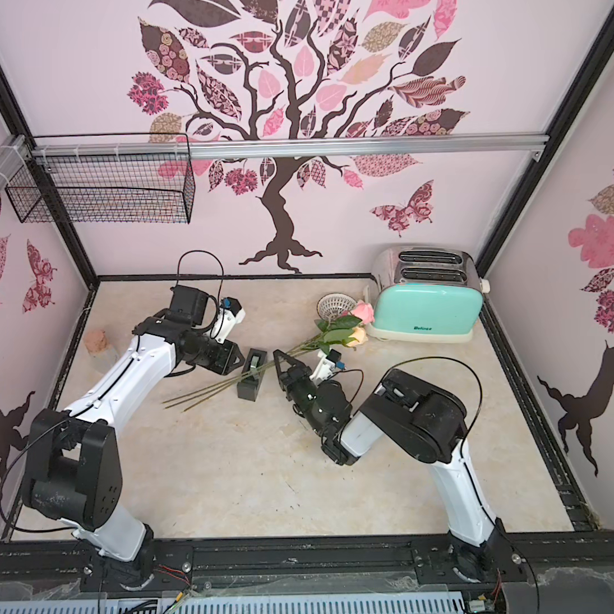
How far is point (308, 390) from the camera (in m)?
0.841
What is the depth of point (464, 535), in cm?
64.5
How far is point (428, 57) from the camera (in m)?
0.817
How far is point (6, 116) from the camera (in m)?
0.854
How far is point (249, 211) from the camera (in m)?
1.112
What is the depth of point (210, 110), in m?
0.895
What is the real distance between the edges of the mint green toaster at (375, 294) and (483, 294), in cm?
24.9
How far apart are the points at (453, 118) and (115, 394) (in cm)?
91.5
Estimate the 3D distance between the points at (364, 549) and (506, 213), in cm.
91.0
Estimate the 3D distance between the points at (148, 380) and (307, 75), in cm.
69.4
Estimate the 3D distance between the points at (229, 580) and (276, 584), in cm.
8.6
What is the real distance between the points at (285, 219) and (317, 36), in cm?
44.4
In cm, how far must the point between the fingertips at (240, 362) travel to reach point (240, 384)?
9.7
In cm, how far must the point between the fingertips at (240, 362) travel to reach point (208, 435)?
19.6
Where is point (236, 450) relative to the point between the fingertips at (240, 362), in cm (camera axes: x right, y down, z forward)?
-1.2, 19.8, 2.9
